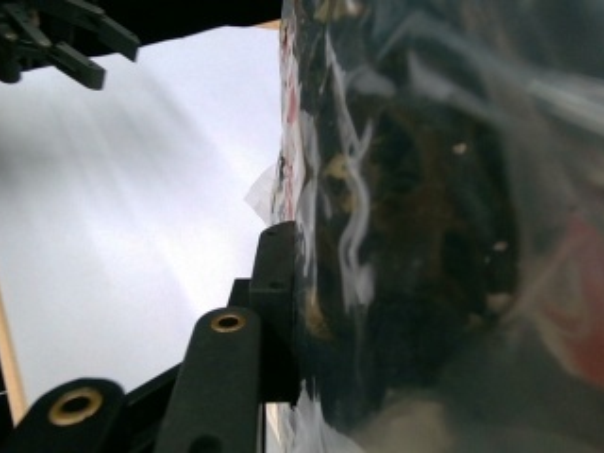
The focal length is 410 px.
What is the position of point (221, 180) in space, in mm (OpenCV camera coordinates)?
(-92, -53, 469)

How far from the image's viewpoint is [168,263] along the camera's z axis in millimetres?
399

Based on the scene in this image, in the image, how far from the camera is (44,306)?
0.362m

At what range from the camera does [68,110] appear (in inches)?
20.47

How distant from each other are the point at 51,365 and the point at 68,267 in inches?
3.73

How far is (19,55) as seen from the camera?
1.092ft

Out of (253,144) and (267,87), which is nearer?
(253,144)

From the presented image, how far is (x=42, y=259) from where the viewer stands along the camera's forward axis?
1.280 feet

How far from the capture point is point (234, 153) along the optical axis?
49.6 cm

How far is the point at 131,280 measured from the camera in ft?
1.261

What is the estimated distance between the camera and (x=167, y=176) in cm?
46.5

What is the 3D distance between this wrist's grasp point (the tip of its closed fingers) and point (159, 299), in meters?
0.303

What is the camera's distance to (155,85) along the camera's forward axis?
0.565m

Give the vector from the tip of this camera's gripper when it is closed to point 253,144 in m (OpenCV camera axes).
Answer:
(-0.069, -0.109, 0.397)

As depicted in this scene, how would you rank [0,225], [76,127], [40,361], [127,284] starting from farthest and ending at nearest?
1. [76,127]
2. [0,225]
3. [127,284]
4. [40,361]

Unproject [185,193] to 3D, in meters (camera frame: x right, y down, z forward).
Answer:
(-0.128, -0.036, 0.452)

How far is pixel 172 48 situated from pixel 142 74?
0.079 metres

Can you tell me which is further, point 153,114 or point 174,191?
point 153,114

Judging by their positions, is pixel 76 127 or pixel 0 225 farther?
pixel 76 127

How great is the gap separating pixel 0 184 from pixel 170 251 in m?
0.212

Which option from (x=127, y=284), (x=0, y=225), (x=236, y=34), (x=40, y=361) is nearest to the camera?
(x=40, y=361)

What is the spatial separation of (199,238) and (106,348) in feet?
0.431

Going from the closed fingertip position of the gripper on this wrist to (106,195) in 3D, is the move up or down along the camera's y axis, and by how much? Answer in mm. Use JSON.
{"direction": "up", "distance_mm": 40}

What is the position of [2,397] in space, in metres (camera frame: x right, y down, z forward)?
(-0.282, 0.161, 0.383)

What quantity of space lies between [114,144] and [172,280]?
0.682 ft

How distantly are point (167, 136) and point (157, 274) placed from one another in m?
0.196
